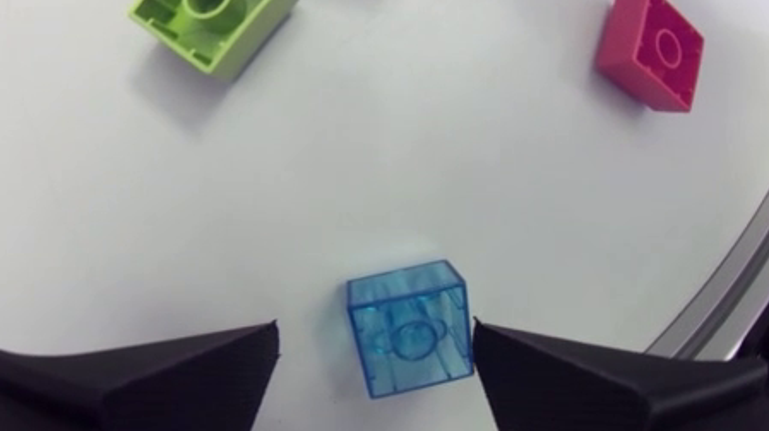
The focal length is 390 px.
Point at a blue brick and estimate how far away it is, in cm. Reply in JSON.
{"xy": [408, 332], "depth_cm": 10.4}
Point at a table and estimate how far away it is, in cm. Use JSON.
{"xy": [530, 175], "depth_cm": 11.6}
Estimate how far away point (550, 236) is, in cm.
12.2
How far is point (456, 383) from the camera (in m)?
0.134
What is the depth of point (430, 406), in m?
0.136
